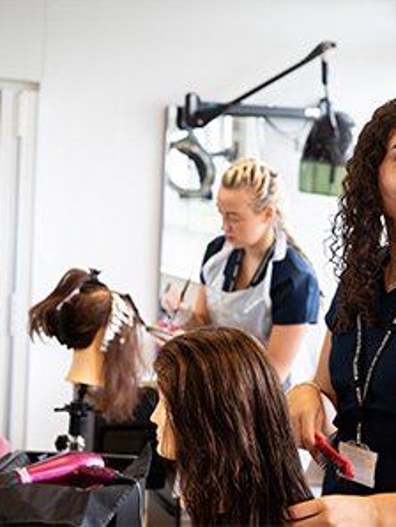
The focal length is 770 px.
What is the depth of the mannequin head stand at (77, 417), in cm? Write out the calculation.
Opposite edges: (73, 384), (76, 450)
Physical size ≈ 18.3 cm
Size in pixels = √((76 − 73)² + (450 − 384)²) = 66 px
Distance from the camera = focal length × physical size / size in pixels = 770 × 18.3 / 66 = 213.5 cm
